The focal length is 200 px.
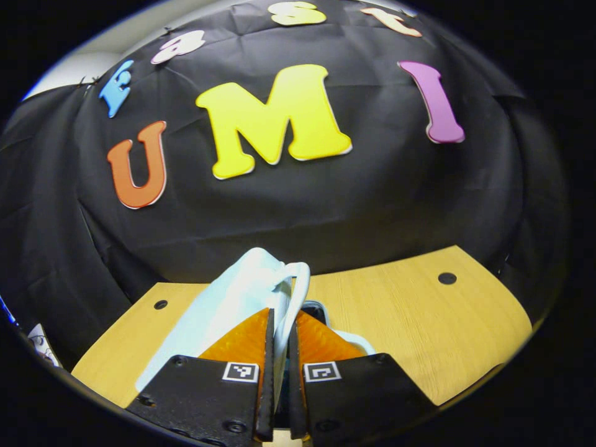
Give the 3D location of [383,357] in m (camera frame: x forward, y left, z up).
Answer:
(0.064, -0.041, -0.069)

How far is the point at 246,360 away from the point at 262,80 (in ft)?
1.773

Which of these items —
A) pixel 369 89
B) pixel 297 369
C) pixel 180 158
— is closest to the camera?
pixel 297 369

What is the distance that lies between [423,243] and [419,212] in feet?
0.351

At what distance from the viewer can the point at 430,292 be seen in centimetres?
34.7

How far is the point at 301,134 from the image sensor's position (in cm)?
38.6

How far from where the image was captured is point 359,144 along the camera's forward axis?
0.384 meters

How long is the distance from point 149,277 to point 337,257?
0.684m

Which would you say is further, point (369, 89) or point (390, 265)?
point (390, 265)

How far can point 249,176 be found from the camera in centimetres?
42.8

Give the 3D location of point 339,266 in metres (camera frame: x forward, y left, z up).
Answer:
(0.506, -0.113, -0.128)

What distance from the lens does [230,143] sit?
0.402 m

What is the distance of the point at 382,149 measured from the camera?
383 millimetres

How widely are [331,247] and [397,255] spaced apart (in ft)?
0.637

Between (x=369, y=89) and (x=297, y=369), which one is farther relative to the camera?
(x=369, y=89)

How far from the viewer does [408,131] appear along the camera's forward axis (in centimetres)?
35.8

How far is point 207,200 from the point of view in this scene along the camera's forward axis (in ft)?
1.491
